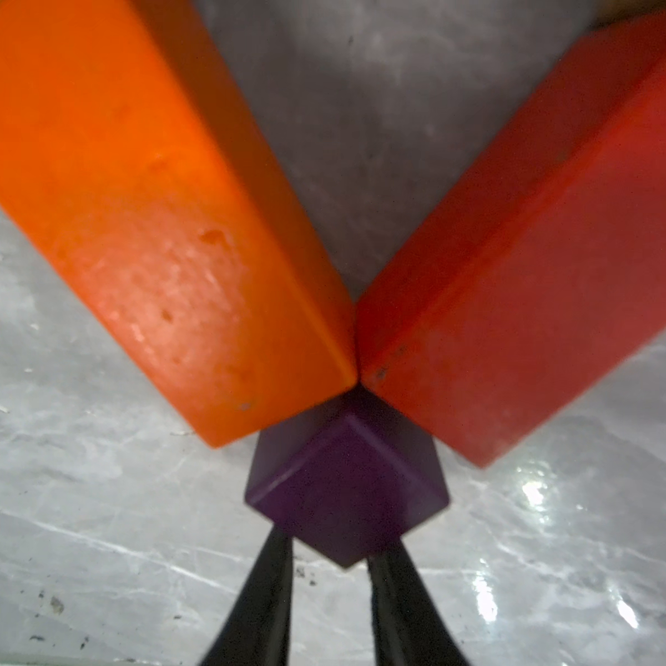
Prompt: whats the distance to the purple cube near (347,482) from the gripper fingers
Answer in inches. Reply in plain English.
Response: The Euclidean distance from the gripper fingertips to the purple cube near (347,482) is 1.4 in.

